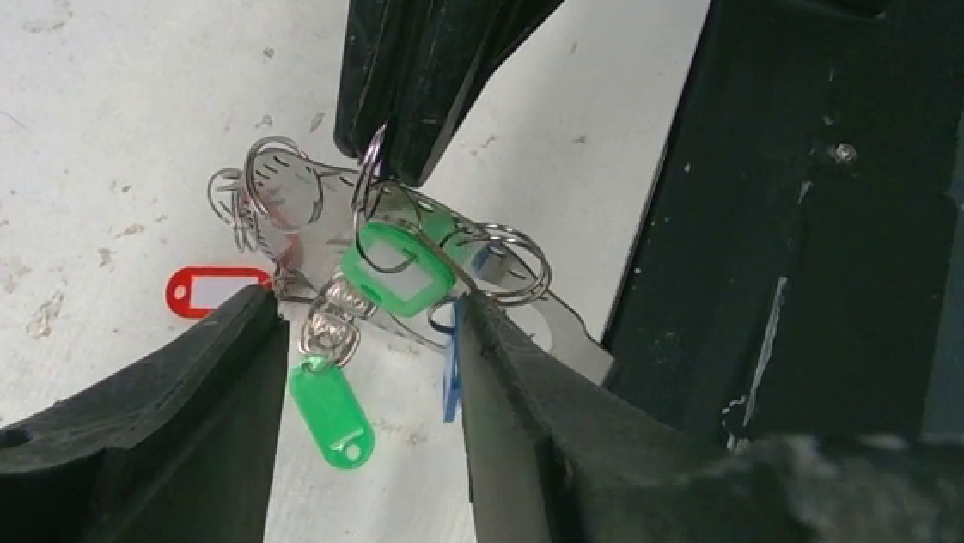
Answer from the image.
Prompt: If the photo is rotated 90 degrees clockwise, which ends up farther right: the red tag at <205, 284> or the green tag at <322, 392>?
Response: The red tag.

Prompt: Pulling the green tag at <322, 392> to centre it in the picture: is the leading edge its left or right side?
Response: Right.

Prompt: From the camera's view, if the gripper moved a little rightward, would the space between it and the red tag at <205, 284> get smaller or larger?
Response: Larger.

